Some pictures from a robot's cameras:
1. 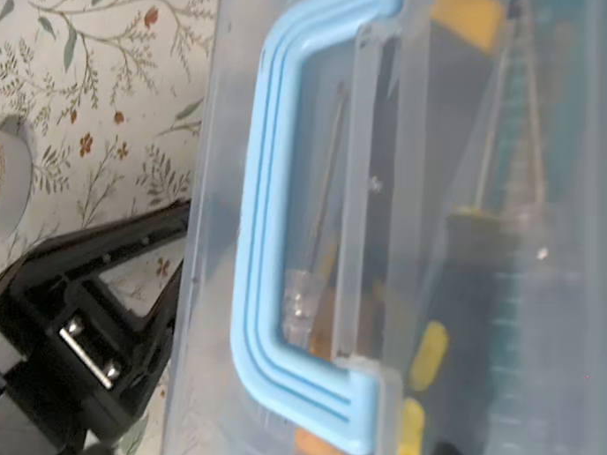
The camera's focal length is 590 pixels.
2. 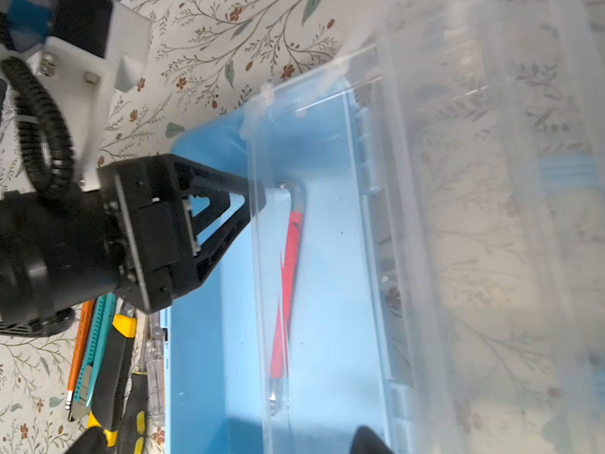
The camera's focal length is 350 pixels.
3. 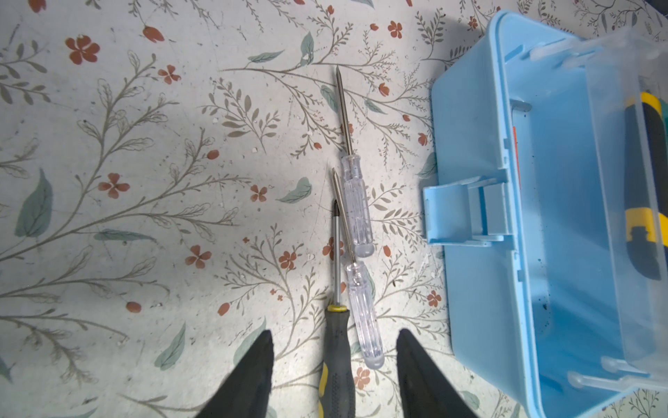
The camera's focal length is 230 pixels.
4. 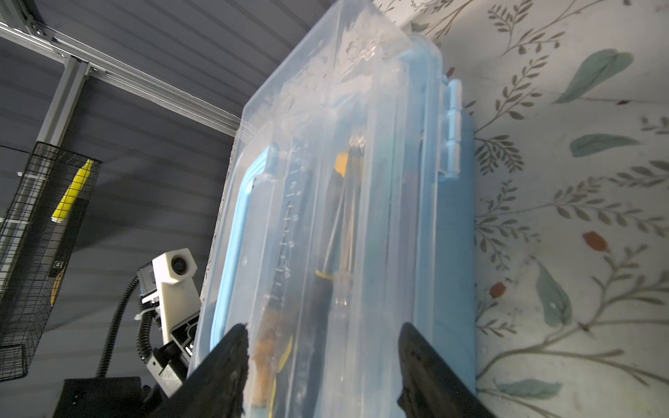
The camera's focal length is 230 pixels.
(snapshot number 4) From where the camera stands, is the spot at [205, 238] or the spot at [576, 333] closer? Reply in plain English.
That would be the spot at [576, 333].
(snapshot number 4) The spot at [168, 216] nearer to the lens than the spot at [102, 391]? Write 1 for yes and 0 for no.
0
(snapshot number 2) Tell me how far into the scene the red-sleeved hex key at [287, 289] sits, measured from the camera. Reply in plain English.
Roughly 29.3 centimetres.
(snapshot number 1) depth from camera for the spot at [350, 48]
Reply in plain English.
Roughly 18.3 centimetres.
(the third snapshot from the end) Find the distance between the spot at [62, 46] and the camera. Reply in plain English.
14.4 centimetres, roughly.
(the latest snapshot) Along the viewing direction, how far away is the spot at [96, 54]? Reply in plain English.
I'd say 54.8 centimetres.
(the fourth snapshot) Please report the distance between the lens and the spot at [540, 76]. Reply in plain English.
The spot at [540, 76] sits about 14.9 centimetres away.
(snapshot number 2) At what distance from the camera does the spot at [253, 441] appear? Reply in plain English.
Estimated at 27.3 centimetres.
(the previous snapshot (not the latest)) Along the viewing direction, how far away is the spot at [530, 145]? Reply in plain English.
Approximately 26.8 centimetres.
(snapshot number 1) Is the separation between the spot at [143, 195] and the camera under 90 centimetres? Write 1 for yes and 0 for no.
1
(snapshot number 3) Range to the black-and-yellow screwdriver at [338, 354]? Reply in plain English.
Its depth is about 16.0 centimetres.
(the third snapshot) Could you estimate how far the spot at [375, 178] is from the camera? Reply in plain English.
Roughly 20.2 centimetres from the viewpoint.
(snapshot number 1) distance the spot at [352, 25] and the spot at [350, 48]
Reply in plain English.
About 0.7 centimetres.
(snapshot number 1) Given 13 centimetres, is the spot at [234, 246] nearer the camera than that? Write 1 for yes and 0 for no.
0
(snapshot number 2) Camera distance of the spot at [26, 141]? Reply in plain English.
Its depth is about 14.1 centimetres.
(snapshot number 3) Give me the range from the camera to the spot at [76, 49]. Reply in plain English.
Around 14.1 centimetres.
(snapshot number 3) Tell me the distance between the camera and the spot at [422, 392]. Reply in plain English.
Its depth is about 6.9 centimetres.
